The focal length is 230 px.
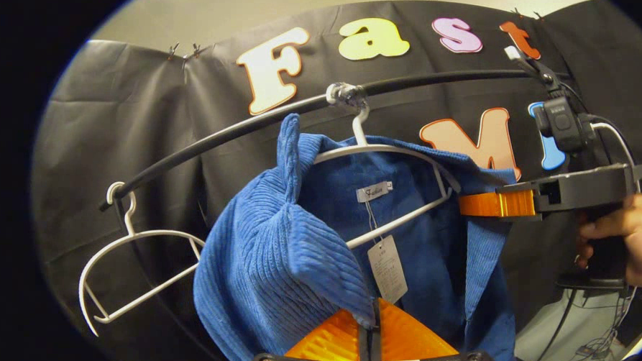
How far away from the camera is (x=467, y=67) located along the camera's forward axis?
562 mm

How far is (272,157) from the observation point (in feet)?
2.233

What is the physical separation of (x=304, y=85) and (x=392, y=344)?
0.728m

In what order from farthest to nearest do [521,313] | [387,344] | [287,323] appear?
[521,313], [287,323], [387,344]

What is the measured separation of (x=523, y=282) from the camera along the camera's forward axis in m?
0.487

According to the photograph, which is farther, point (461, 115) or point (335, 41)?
point (335, 41)

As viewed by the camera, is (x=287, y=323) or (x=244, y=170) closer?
(x=287, y=323)

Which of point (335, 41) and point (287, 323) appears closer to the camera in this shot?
point (287, 323)

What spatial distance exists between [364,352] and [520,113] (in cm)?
84.0

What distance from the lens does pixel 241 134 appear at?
249 millimetres

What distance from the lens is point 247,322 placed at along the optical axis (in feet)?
0.391

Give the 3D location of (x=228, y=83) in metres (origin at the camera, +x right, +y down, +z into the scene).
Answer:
(-0.351, -0.393, 0.719)

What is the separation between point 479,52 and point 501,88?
18.0cm

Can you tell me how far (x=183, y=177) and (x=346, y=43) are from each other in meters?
0.701

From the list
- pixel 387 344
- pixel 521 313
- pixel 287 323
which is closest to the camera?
pixel 387 344

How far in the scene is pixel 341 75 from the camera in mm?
641

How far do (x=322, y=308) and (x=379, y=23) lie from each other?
896 millimetres

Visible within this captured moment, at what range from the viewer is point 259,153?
68.9 centimetres

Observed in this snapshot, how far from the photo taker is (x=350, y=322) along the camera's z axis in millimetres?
100

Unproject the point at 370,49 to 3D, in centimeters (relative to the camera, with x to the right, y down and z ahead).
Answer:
(13.2, -48.8, 62.4)

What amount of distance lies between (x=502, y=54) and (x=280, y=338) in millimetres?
1031

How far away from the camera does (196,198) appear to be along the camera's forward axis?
0.662 m

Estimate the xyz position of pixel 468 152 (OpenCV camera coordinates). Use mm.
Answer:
(409, -101, 549)
